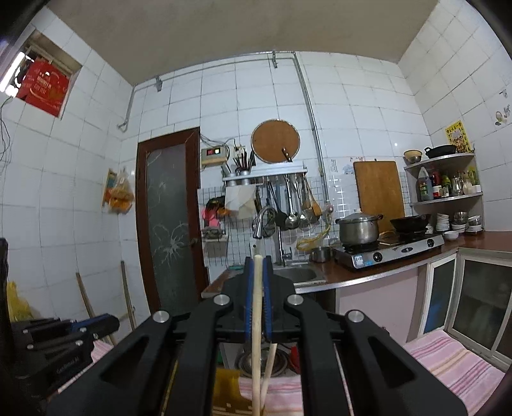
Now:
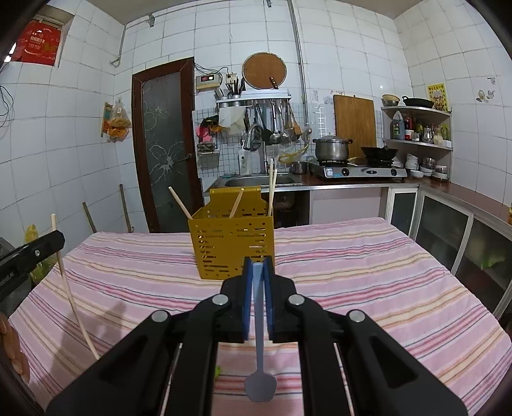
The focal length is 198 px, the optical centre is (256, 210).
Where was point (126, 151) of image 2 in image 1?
[129, 227]
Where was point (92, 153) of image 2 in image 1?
[91, 222]
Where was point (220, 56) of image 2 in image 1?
[226, 126]
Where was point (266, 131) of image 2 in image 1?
[280, 213]
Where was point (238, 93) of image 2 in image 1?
[248, 169]
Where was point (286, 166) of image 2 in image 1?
[305, 254]
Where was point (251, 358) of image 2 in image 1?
out of view
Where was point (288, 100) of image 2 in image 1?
[304, 174]
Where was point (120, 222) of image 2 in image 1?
[118, 300]
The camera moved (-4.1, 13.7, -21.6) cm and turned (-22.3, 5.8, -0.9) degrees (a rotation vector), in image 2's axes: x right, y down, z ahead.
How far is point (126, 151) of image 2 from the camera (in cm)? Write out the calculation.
Match in image 1: (129, 227)
Lens distortion: too large to triangulate
Depth: about 155.0 cm
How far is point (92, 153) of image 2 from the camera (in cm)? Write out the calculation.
Match in image 1: (91, 222)
Lens distortion: too large to triangulate
Depth: about 120.3 cm
